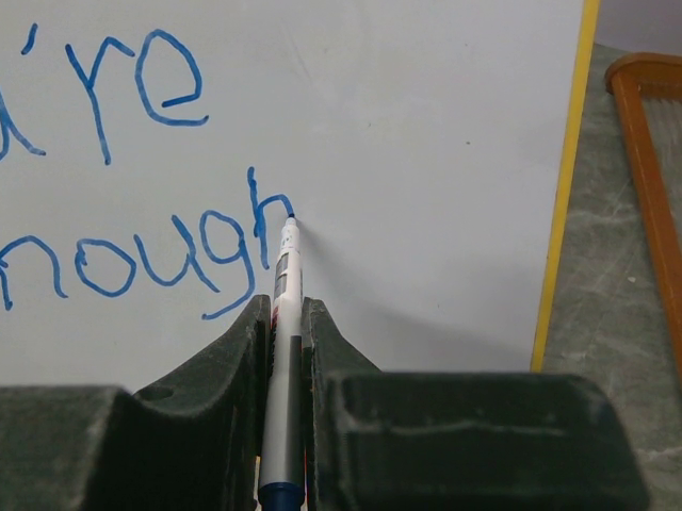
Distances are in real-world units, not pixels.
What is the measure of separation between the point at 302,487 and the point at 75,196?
0.159 metres

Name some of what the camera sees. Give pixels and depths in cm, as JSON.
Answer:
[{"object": "white marker", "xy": [287, 267], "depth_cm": 16.6}]

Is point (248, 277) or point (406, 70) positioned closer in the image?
point (406, 70)

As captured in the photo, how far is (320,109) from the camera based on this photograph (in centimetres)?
18.4

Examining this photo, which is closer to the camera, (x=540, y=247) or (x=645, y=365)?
(x=540, y=247)

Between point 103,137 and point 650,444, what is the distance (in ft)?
1.210

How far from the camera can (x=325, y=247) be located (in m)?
0.211

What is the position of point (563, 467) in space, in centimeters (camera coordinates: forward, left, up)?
(3.2, -1.5, -1.5)

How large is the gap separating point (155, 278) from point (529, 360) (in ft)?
0.654

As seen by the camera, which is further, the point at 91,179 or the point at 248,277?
the point at 248,277

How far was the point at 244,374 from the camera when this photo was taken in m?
0.088

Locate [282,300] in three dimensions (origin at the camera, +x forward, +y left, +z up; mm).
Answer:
(146, 19, -14)

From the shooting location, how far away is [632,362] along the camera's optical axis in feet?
1.113

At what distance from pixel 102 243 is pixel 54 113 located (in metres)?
0.057

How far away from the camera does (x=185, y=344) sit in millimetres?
225

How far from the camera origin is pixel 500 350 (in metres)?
0.251

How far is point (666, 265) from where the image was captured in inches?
13.84

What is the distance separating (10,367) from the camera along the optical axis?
21.6 cm
